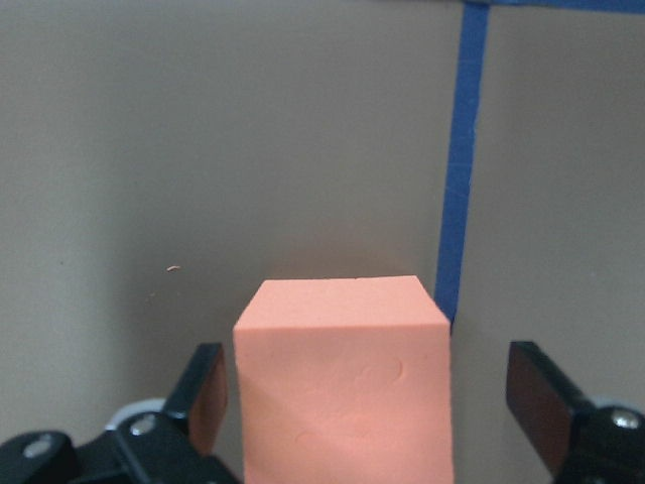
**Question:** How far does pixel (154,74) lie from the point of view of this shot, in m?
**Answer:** ~0.184 m.

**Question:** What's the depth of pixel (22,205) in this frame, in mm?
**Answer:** ~188 mm.

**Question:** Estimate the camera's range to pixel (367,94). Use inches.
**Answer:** ~7.3 in.

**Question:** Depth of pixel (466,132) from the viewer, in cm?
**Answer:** ~18.8 cm.

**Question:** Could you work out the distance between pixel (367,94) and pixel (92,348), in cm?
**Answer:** ~15.3 cm.

